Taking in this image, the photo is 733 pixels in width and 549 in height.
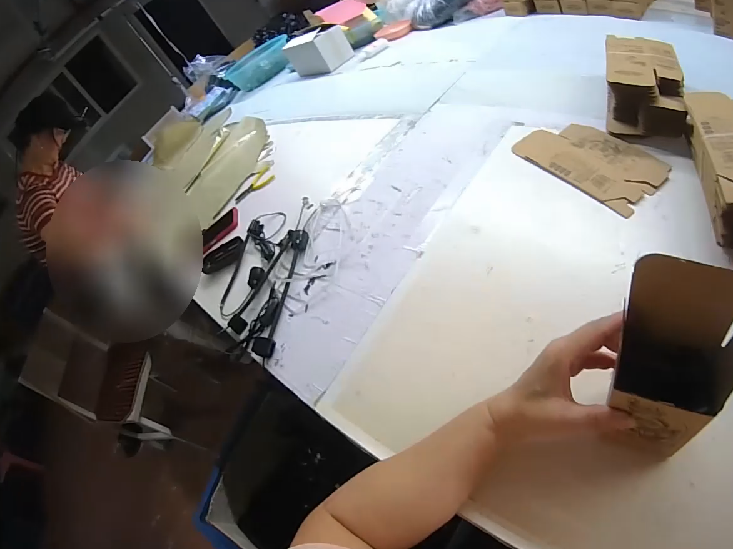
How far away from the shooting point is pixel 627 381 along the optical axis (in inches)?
7.44

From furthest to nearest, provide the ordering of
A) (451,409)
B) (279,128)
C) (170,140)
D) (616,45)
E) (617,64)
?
(170,140)
(279,128)
(616,45)
(617,64)
(451,409)

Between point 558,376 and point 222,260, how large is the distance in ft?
2.27

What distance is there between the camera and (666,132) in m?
0.42

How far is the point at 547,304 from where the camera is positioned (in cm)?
38.1

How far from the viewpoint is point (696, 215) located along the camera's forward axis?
0.34 m

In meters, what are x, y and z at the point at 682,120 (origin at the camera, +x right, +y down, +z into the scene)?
(0.448, -0.243, 0.390)

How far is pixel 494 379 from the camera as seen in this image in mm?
353

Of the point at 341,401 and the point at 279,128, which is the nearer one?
the point at 341,401

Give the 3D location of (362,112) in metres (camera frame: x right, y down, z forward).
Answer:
(-0.017, -0.409, 0.915)

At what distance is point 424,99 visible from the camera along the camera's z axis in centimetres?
80.4

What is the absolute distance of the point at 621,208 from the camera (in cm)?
39.8

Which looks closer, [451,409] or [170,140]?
[451,409]

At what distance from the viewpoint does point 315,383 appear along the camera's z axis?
0.47 metres

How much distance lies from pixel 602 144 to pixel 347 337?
1.514 feet

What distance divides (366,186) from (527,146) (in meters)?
0.29

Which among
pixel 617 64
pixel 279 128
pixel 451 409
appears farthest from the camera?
pixel 279 128

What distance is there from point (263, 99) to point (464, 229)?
135.6 centimetres

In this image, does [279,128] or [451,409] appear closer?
[451,409]

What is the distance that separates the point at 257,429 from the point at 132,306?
913mm

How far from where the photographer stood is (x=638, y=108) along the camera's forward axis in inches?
16.90

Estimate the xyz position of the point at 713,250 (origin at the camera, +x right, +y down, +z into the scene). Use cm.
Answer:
(38.9, -3.9, 30.7)

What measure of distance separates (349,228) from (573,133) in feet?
1.28
